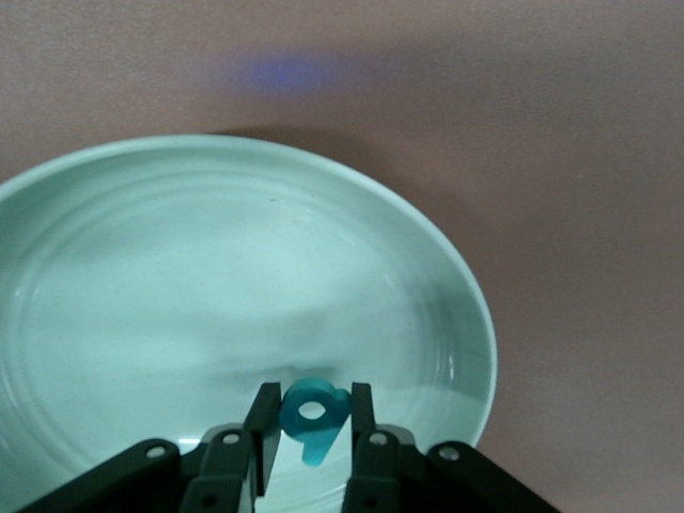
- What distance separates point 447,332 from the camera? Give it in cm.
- It's roughly 15.7 centimeters from the lens.
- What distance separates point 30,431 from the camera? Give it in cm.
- It's roughly 16.2 centimeters from the lens.
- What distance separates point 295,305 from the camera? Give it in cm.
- It's roughly 15.6 centimeters from the lens.
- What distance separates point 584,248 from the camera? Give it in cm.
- It's roughly 16.3 centimeters from the lens.
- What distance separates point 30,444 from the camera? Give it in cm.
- It's roughly 16.3 centimeters from the lens.
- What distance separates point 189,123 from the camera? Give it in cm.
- It's roughly 12.9 centimeters from the lens.
